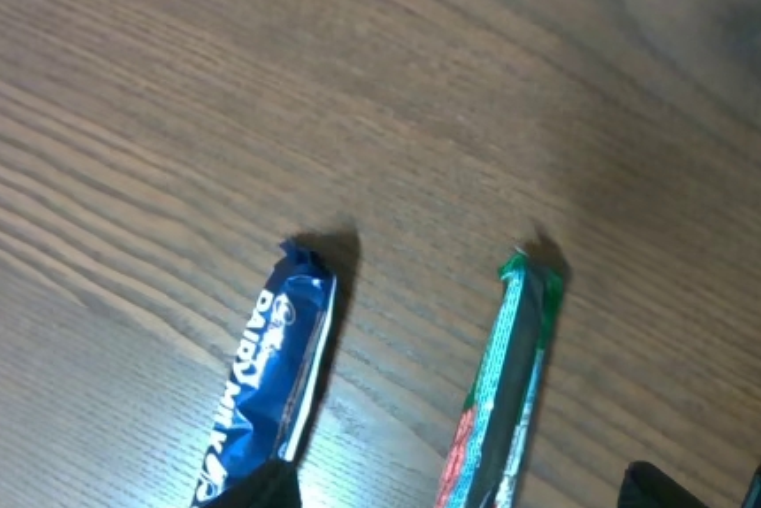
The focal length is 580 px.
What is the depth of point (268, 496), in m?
0.08
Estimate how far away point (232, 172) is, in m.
0.27
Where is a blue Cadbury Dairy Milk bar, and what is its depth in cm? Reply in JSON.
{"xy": [269, 384], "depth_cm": 24.5}
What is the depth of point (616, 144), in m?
0.27
